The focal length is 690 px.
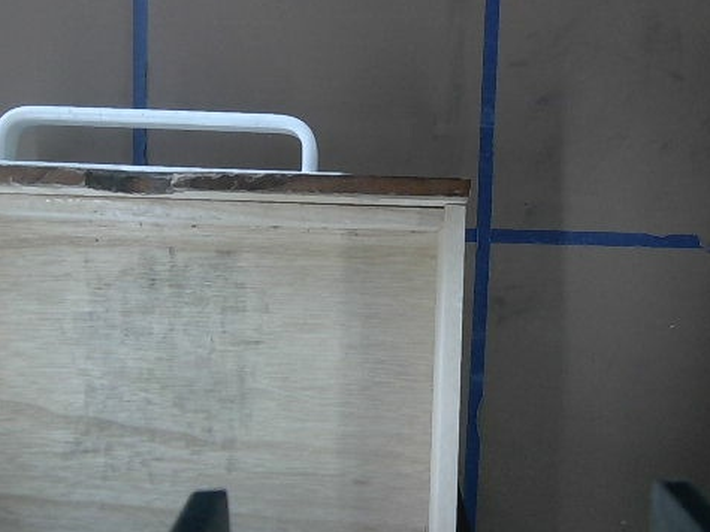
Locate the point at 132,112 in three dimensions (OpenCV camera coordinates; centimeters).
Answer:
(-11.1, -7.7, 35.0)

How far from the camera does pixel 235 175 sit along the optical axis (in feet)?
1.048

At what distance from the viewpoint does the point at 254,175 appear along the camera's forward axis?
1.055 ft

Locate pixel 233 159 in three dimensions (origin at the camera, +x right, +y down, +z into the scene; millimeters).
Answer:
(-85, -75, 487)

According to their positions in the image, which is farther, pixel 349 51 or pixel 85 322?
pixel 349 51

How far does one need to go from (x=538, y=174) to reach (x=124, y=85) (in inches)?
11.59

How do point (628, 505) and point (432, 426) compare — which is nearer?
point (432, 426)

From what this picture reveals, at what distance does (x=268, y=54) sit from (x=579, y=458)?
36.2 cm

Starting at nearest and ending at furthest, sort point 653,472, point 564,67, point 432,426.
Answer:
point 432,426 < point 564,67 < point 653,472

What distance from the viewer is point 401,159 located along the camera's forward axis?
479 mm

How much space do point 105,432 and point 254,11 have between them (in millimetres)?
287

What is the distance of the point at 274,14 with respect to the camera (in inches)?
18.57

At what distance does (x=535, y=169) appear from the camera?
18.69 inches

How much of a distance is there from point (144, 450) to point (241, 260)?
0.374 ft

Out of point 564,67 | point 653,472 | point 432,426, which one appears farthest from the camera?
point 653,472

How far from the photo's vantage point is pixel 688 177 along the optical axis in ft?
1.540

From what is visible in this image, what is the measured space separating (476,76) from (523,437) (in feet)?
0.850

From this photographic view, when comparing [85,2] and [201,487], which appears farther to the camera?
[85,2]

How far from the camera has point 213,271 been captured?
37.9 centimetres

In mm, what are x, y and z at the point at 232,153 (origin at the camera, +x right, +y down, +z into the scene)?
(-86, -79, 486)

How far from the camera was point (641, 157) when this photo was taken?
0.470m

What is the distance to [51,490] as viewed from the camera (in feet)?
1.257

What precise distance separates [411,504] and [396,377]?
68 millimetres
